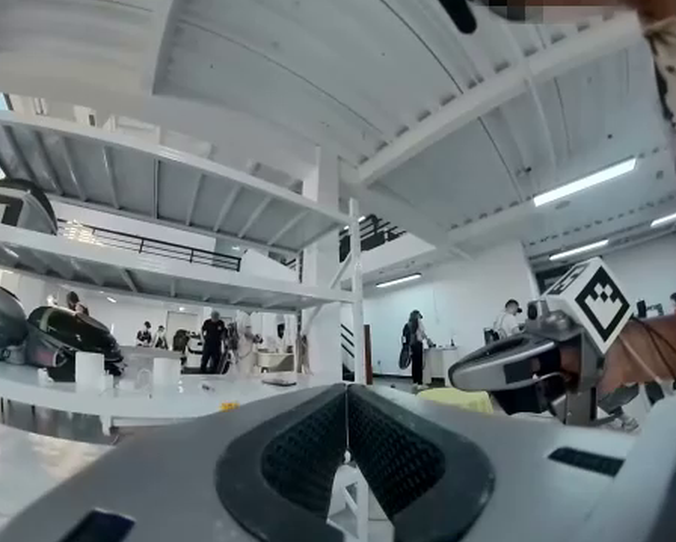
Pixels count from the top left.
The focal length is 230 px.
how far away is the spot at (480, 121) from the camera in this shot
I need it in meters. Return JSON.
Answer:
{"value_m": 1.57}
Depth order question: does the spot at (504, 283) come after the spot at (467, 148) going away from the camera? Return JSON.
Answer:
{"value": true}
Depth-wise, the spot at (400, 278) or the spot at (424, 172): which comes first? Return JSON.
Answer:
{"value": "spot at (424, 172)"}
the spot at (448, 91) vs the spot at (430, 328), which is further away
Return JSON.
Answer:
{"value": "spot at (430, 328)"}
